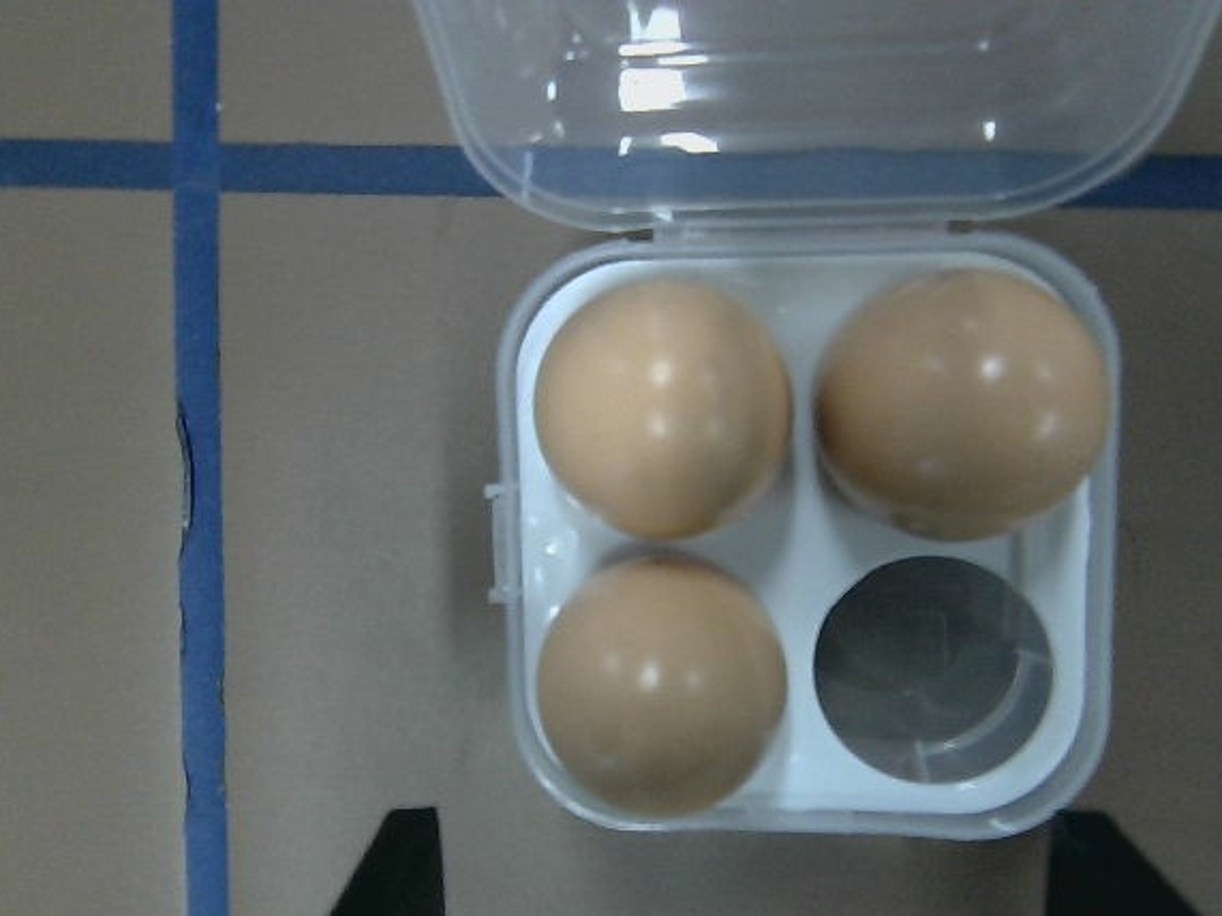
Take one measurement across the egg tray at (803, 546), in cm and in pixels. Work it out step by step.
Actual size ≈ 10.3 cm
Opposite edges: (794, 829), (809, 245)
Apparent size = √((809 - 794)² + (829 - 245)²) = 584 px
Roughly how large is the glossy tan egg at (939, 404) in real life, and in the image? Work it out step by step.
Actual size ≈ 4.2 cm
Opposite edges: (816, 404), (1111, 404)
Apparent size = 1111 - 816 = 295 px
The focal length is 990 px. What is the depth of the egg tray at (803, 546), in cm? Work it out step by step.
Distance from the camera = focal length · actual size / apparent size = 990 · 10.3 / 584 = 17.5 cm
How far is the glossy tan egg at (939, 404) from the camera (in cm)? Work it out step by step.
Distance from the camera = focal length · actual size / apparent size = 990 · 4.2 / 295 = 14.1 cm
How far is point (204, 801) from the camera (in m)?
0.218
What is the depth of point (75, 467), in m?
0.212
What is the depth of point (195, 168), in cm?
20.3
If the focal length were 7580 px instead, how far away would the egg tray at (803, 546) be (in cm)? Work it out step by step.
Distance from the camera = focal length · actual size / apparent size = 7580 · 10.3 / 584 = 133.7 cm
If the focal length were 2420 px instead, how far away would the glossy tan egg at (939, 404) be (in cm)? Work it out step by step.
Distance from the camera = focal length · actual size / apparent size = 2420 · 4.2 / 295 = 34.5 cm
